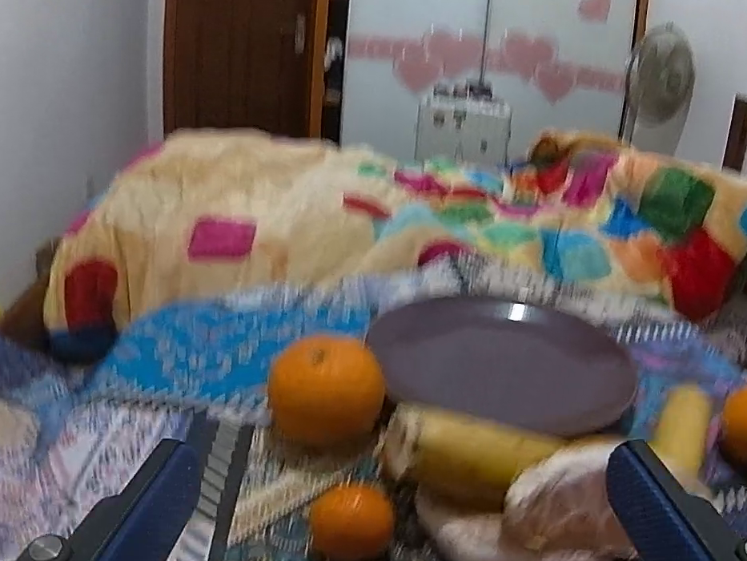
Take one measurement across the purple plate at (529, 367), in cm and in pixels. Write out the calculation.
Physical size ≈ 19.3 cm
Opposite edges: (368, 333), (637, 390)
Size in pixels = sqrt((637 - 368)^2 + (390 - 333)^2) = 275 px
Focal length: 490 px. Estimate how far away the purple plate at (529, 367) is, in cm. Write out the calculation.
Depth = focal length * physical size / size in pixels = 490 * 19.3 / 275 = 34.4 cm
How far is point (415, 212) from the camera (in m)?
0.680
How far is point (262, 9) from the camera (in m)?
2.247
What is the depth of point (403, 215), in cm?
67.7
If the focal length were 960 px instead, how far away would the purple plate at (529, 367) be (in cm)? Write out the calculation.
Depth = focal length * physical size / size in pixels = 960 * 19.3 / 275 = 67.4 cm
